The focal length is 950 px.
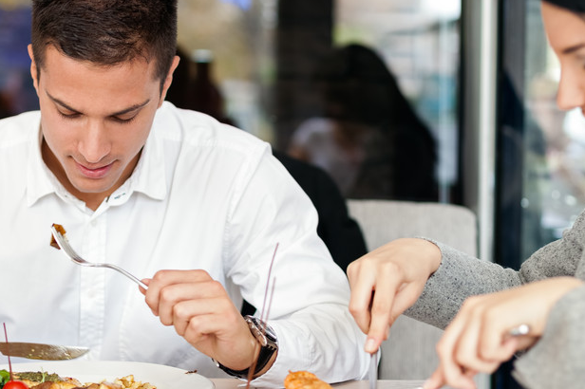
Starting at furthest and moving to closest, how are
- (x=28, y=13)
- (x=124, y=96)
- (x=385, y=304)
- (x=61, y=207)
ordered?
(x=28, y=13), (x=61, y=207), (x=124, y=96), (x=385, y=304)

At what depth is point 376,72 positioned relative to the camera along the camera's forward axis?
3.20 m

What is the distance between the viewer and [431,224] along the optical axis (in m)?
2.34

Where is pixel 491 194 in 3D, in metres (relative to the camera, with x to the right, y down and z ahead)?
(0.65, 0.00, 3.10)

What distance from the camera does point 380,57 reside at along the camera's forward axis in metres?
3.20

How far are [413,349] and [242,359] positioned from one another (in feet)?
2.98

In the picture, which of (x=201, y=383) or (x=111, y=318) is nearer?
(x=201, y=383)

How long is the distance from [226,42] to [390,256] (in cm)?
195

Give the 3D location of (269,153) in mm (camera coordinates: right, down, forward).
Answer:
(-48, -85, 1952)

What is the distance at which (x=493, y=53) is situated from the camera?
10.2 feet

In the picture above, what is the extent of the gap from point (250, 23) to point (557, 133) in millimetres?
1083

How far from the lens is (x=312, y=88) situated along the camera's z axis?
3.19 meters

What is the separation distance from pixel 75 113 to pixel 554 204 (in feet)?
5.68

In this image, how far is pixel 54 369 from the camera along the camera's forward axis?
1444mm

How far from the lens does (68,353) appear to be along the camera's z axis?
4.85 ft

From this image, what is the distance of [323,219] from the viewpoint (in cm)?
222

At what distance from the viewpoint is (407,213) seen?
237 cm

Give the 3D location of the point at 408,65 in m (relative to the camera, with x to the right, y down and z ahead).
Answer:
(0.39, -0.43, 3.20)

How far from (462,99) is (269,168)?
1.43 m

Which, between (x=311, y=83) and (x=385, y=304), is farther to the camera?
(x=311, y=83)

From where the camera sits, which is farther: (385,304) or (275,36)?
(275,36)

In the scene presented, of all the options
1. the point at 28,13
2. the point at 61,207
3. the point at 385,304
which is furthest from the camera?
the point at 28,13

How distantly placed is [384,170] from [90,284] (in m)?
1.58
